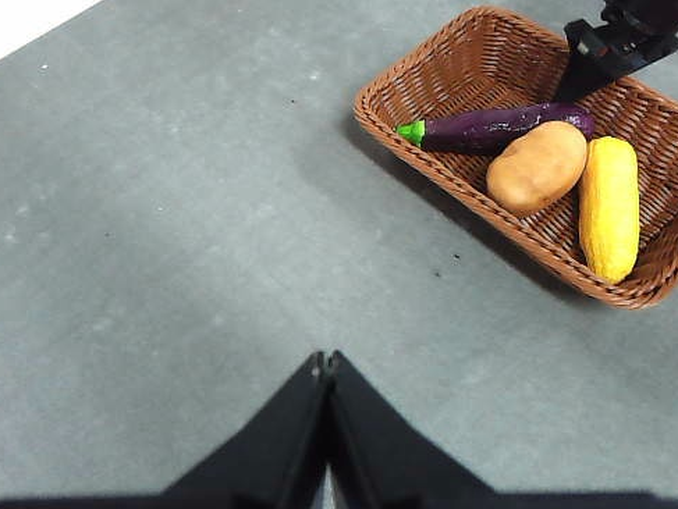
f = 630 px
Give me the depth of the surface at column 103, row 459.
46.5 centimeters

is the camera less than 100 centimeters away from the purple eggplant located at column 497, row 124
Yes

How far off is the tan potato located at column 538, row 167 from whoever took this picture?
50.0 centimeters

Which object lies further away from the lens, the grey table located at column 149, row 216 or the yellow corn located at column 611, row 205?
The grey table

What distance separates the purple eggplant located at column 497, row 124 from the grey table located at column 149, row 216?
32.3 centimeters

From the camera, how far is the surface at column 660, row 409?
46.7 centimeters

